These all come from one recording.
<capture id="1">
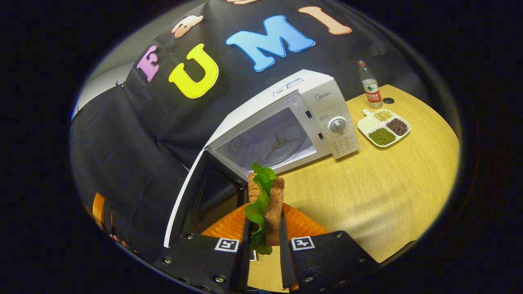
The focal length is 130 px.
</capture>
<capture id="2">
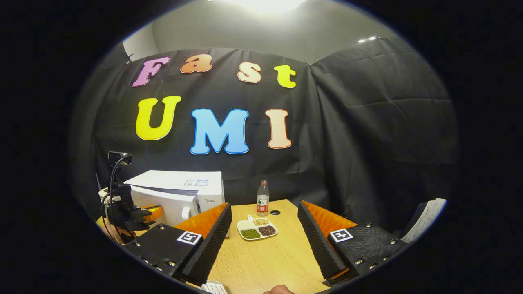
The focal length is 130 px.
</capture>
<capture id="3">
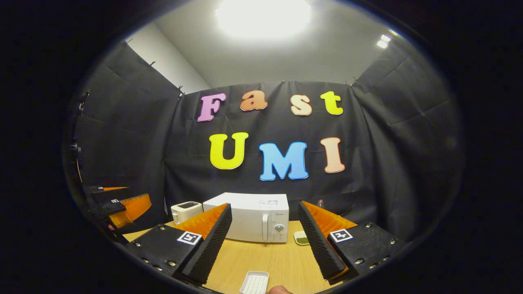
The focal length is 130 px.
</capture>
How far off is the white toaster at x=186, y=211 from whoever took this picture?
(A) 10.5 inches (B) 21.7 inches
B

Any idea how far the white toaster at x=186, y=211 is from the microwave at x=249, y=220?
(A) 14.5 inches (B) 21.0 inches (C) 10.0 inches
A

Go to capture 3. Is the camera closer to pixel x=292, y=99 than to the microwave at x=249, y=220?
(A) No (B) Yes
A

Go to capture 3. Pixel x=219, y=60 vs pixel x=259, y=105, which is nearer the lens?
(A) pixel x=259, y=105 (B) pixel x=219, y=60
A

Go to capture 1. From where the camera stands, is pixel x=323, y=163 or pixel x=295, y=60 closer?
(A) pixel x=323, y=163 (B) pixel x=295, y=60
A

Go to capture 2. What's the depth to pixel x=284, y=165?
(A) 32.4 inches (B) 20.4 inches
A

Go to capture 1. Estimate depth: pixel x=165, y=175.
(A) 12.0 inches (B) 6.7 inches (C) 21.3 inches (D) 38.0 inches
D

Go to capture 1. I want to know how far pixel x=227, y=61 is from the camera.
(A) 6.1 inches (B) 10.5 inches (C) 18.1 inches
C

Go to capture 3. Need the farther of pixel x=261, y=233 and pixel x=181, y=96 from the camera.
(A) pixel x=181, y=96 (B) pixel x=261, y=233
A

